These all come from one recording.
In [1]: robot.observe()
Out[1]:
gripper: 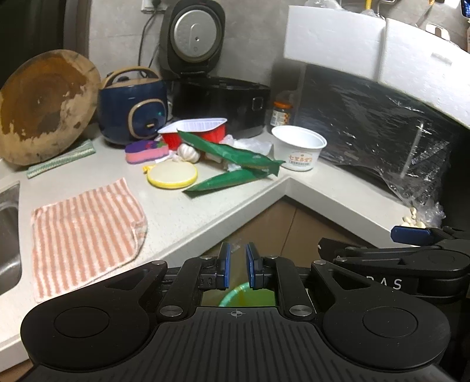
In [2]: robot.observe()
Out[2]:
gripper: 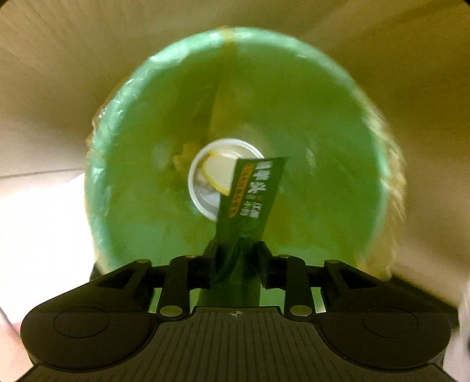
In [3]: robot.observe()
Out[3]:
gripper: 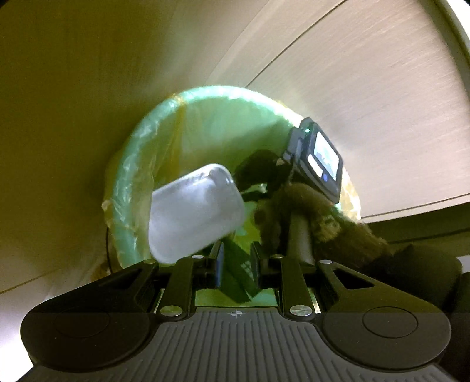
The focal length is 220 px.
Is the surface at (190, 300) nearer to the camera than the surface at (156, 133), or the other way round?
surface at (190, 300)
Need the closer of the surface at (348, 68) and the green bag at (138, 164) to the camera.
green bag at (138, 164)
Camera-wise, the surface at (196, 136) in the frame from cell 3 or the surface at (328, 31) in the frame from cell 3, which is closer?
surface at (328, 31) in the frame from cell 3
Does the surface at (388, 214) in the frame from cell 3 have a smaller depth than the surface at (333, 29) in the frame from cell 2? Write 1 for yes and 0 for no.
0
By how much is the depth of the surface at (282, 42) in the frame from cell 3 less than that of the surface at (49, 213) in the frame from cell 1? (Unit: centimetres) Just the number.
8.1
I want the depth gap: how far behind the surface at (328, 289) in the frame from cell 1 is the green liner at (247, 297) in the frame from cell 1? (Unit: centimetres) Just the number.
59.1
